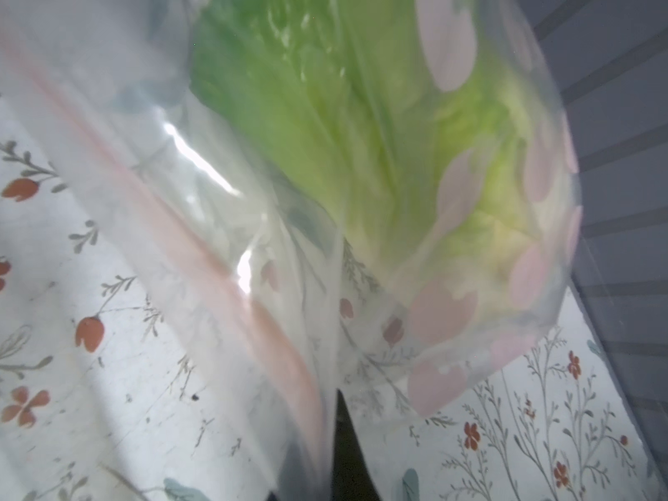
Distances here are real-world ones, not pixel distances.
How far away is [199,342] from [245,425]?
39 millimetres

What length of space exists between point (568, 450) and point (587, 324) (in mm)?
98

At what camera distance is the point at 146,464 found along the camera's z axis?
0.104m

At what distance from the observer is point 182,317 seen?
0.119 meters

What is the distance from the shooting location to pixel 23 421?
92 millimetres

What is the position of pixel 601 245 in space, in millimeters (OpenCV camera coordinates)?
(236, -4, 254)

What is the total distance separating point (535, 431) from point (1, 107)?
0.327 metres

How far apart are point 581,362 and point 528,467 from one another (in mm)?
100

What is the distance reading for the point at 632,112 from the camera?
21.0 centimetres

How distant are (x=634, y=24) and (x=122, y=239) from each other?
0.333m

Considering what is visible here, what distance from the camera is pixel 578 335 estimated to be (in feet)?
0.788

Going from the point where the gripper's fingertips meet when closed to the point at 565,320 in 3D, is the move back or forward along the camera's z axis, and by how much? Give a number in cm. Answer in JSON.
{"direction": "forward", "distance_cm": 14.0}

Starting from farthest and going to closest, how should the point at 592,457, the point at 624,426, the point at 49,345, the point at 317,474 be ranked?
the point at 624,426
the point at 592,457
the point at 49,345
the point at 317,474

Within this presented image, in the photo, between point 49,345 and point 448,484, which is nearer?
point 49,345

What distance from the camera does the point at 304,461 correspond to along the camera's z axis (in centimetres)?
6.6

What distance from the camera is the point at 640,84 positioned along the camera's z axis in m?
0.202

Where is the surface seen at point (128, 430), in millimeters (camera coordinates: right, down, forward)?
(-77, 63, 104)

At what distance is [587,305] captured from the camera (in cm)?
28.1

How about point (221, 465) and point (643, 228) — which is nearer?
point (221, 465)

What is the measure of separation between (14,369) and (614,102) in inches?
14.56

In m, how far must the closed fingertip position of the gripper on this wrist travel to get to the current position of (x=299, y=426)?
0.040

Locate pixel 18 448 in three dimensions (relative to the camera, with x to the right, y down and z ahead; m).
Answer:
(-0.104, 0.061, 0.091)

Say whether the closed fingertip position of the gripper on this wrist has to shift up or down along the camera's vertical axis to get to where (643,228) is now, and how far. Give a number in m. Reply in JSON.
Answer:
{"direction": "up", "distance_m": 0.065}

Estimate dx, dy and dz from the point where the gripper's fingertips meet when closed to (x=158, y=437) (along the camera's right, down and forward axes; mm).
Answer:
(-66, 18, 11)

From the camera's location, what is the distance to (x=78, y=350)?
0.101m

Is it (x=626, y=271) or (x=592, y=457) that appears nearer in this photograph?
(x=592, y=457)

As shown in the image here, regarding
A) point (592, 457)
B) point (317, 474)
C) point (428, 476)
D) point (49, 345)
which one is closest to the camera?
point (317, 474)
